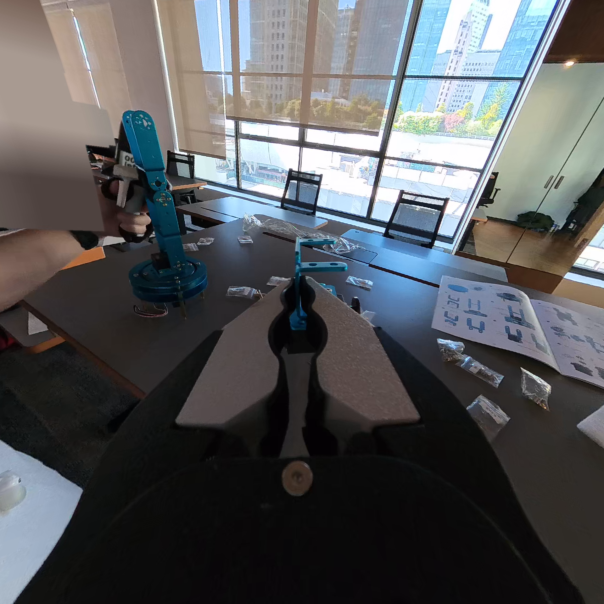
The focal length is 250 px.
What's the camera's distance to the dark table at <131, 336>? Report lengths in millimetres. approximately 401 mm
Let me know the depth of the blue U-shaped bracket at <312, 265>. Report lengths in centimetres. approximately 13.2 cm
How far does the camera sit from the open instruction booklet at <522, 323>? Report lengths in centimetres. approximately 51.5 cm
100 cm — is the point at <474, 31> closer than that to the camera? no
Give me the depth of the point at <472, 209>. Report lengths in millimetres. approximately 2632 mm
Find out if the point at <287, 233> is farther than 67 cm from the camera yes
